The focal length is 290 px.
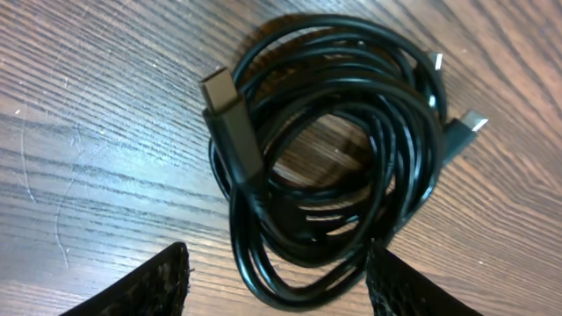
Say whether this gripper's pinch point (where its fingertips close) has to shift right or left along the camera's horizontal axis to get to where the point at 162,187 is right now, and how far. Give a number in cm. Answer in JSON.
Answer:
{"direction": "left", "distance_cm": 6.1}

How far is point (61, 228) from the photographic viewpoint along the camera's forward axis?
15.5cm

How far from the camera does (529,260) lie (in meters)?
0.216

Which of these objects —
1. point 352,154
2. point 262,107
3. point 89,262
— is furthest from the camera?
point 89,262

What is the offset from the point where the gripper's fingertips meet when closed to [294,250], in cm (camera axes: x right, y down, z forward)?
(0.6, 0.1, 1.2)

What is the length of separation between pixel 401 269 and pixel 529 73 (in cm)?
13.0

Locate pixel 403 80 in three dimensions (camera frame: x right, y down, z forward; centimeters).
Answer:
(5.2, -3.3, 12.1)

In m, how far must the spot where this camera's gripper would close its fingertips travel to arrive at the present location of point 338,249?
0.034

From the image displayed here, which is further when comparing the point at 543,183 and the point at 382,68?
the point at 543,183

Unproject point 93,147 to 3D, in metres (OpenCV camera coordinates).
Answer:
(-0.089, -0.005, 0.133)

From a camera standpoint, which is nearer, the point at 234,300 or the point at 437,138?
the point at 437,138

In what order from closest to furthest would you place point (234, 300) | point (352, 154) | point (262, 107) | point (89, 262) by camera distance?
point (262, 107) → point (352, 154) → point (89, 262) → point (234, 300)

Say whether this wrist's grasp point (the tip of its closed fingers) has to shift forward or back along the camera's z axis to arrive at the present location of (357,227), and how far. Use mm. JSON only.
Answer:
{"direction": "forward", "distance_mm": 28}

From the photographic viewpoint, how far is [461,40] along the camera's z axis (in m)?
0.126

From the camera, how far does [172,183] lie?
0.485 feet

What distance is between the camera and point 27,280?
6.77 inches

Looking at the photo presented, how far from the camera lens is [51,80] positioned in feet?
0.383

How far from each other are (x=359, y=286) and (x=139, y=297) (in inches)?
7.21

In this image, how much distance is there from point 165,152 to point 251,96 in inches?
2.09

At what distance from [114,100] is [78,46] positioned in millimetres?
23

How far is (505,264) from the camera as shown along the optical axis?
0.707 ft

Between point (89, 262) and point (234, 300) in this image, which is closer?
point (89, 262)

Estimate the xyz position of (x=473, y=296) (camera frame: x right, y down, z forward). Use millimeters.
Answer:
(159, 114, 233)

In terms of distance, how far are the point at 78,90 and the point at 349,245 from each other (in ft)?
0.432

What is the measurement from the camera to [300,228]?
0.118 m

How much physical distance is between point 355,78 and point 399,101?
2.2 cm

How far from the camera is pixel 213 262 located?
0.181 m
